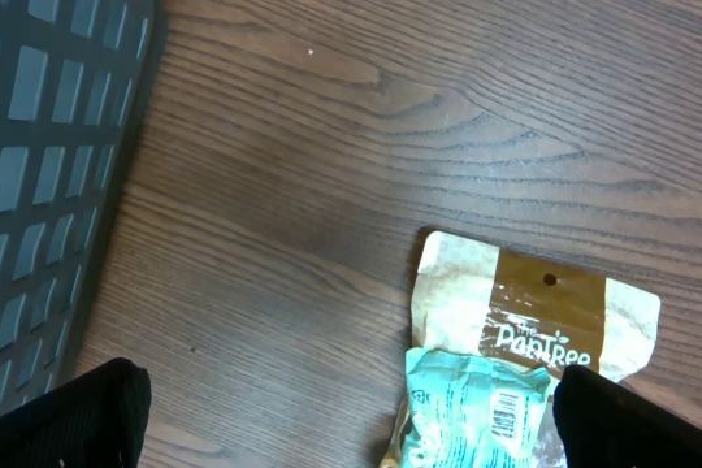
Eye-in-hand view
If the grey basket at <39, 77> swapped spots with whatever lies at the centre of the frame, would the centre item head right or left?
left

Sharing only one half of the picture, right or left, which half would mostly leave out the teal packet at <479, 401>?
left

If the image were rotated by two quarter turns, would the teal packet at <479, 401> sit on the right or left?
left

Would the grey basket at <39, 77> be on the right or left hand side of a person facing the camera head-on?
right

